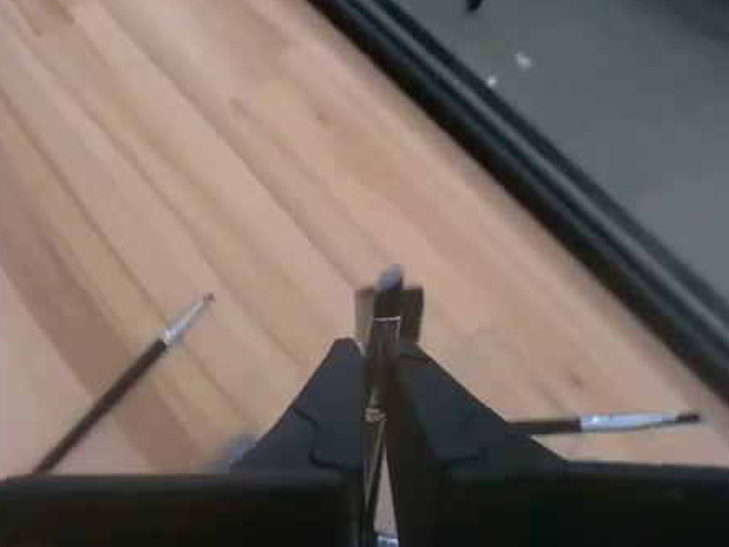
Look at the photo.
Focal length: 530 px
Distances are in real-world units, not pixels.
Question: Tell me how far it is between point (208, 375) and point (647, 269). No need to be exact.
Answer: 27cm

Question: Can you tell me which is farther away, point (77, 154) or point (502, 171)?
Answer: Point (502, 171)

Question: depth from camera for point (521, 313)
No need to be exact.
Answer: 32cm

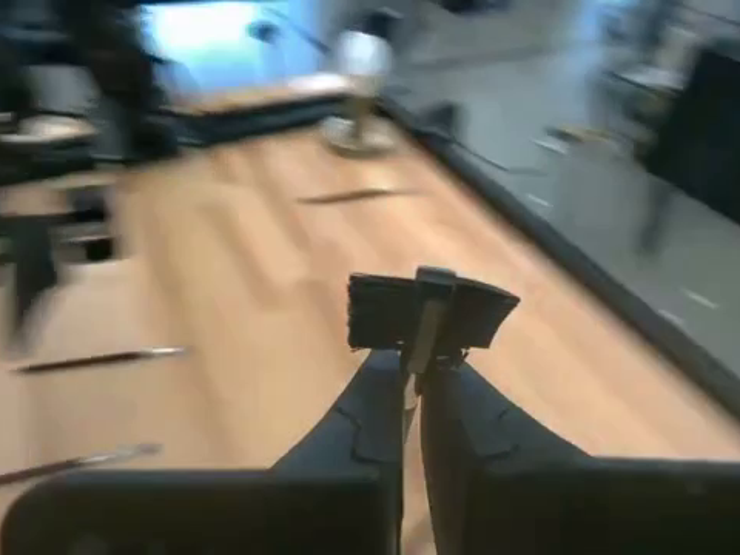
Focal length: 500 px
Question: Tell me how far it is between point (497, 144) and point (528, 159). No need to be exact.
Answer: 18cm

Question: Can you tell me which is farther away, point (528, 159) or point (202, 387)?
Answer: Point (528, 159)

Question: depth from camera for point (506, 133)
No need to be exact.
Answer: 256cm

